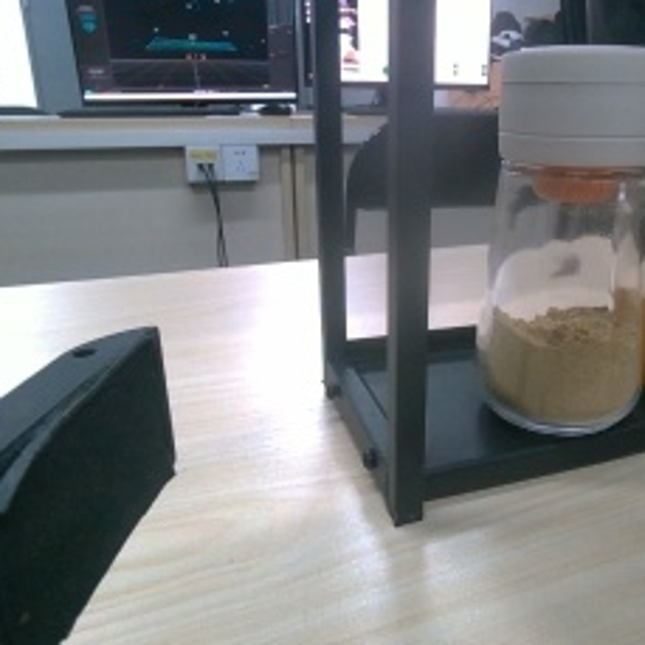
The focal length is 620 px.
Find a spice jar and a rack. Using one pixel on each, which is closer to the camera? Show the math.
Spice jar: pixel (584, 91), depth ~ 21.1 cm
Rack: pixel (440, 452), depth ~ 25.9 cm
Depths: 21.1 < 25.9
Closer: spice jar
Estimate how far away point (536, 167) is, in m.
0.235
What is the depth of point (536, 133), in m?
0.223
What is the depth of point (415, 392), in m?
0.220
